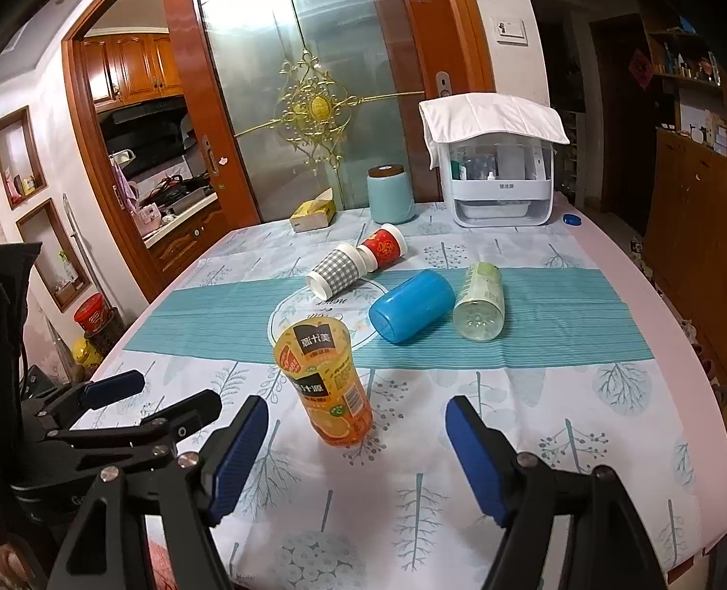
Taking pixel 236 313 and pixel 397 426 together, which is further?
pixel 236 313

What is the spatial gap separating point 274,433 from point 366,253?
333 mm

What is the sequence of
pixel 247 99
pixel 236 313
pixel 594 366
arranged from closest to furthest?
pixel 594 366 → pixel 236 313 → pixel 247 99

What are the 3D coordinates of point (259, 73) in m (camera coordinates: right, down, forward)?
(-0.311, -0.699, 0.692)

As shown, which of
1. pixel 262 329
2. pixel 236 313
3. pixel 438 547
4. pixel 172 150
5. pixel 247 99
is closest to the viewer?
pixel 438 547

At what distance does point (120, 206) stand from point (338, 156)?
3.708 feet

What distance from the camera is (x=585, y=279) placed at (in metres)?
0.421

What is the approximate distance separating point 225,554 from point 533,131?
0.800 meters

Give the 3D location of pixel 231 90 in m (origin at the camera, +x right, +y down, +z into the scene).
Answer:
(-0.413, -0.672, 0.719)

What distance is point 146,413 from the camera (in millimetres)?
350

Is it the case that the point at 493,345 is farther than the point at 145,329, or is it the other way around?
the point at 145,329

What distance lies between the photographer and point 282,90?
728 millimetres

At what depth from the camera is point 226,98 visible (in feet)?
2.408

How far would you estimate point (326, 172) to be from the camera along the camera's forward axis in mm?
870

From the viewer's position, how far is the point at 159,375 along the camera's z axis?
419mm

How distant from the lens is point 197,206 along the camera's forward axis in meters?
1.680

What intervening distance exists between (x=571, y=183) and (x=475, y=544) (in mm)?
3457

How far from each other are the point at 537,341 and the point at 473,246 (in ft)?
0.902

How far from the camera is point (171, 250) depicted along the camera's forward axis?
1.474 metres

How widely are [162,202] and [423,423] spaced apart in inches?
77.28

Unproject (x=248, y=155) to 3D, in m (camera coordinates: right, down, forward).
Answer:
(-0.376, -0.471, 0.856)

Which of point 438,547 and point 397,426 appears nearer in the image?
point 438,547

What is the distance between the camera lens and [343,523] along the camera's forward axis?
209 millimetres
